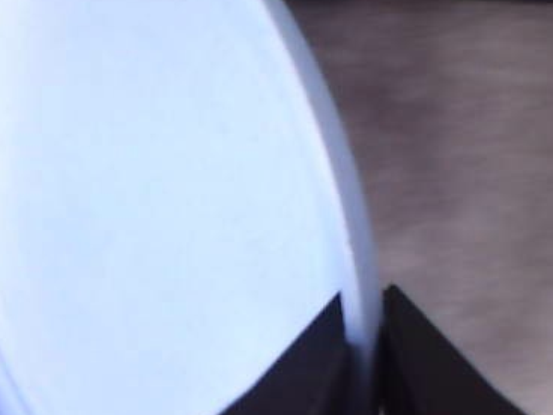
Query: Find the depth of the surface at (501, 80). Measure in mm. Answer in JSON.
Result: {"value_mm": 202}
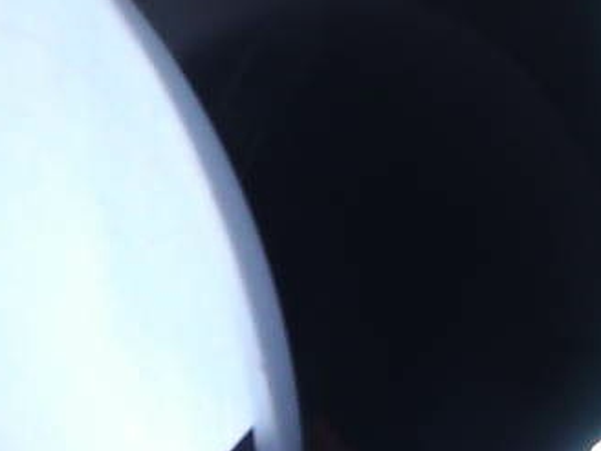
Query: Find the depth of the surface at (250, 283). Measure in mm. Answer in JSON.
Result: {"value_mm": 96}
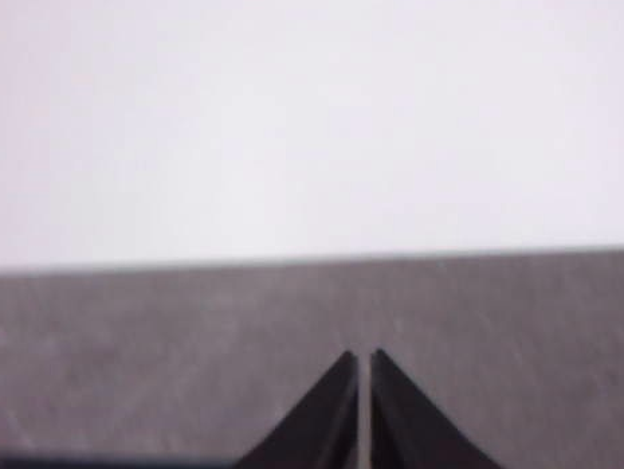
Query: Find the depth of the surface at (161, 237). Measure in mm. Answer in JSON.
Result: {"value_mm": 843}
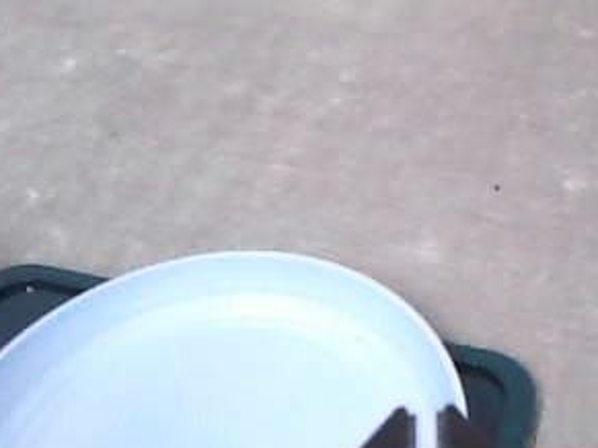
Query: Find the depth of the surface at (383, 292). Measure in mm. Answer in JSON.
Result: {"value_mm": 393}
